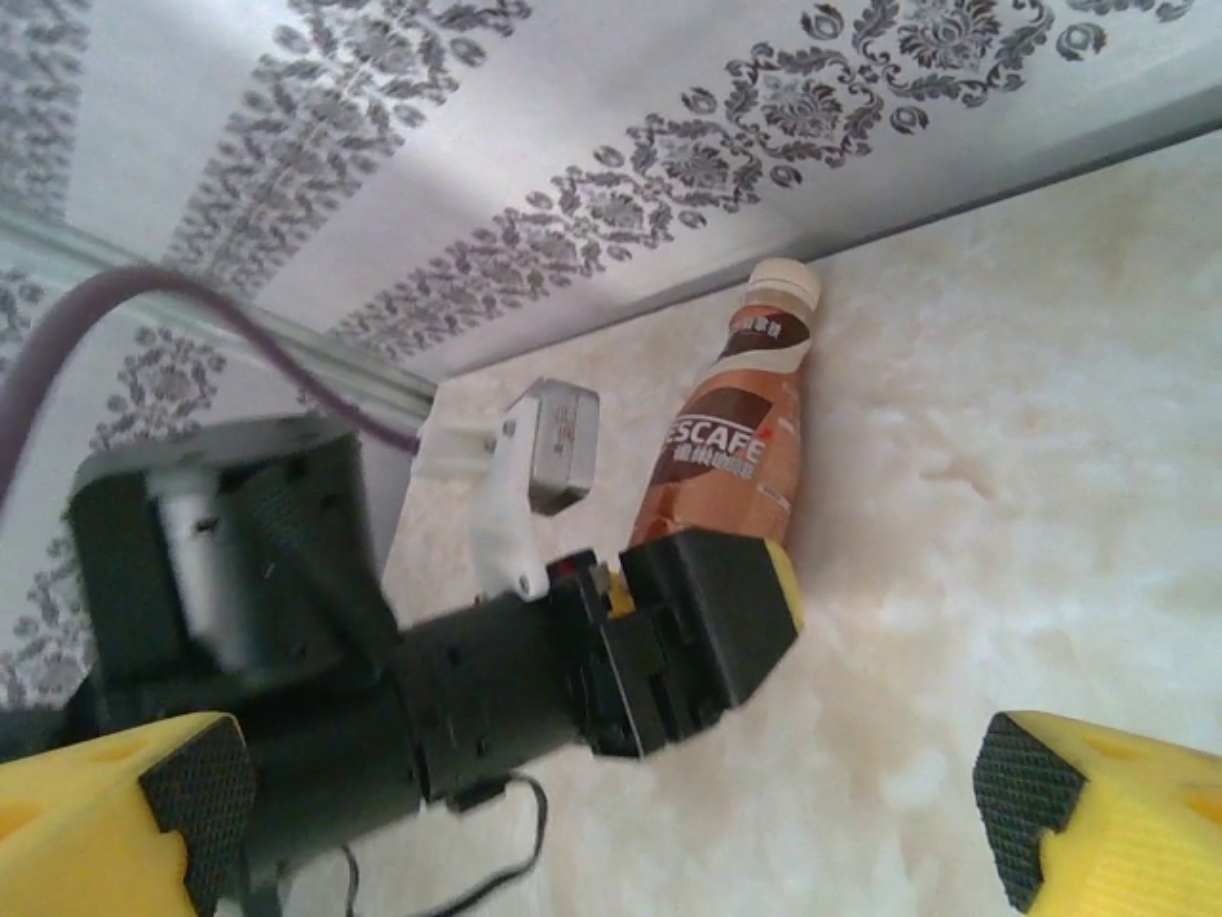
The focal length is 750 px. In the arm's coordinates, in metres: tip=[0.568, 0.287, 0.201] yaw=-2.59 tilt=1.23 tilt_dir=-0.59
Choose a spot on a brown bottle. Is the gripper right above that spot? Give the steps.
Brown bottle: at (728, 469)
Where the gripper would land: (1159, 851)
Offset right in the image ≈ -0.084 m
Offset up in the image ≈ 0.138 m
Image right, in the arm's axes = (cos(yaw), sin(yaw)) = (cos(-2.59), sin(-2.59)) = (-0.852, -0.524)
Image up, in the arm's axes = (-sin(yaw), cos(yaw)) = (0.524, -0.852)
Move = offset right · image right + offset up · image up = -0.084 · (-0.852, -0.524) + 0.138 · (0.524, -0.852) = (0.144, -0.074) m
Goal = tip + move = (0.568, 0.287) + (0.144, -0.074) = (0.712, 0.213) m
Length of the move = √(0.144² + (-0.074)²) = 0.162 m
Lined up (within 0.02 m)? 0.162 ≥ 0.02, so no
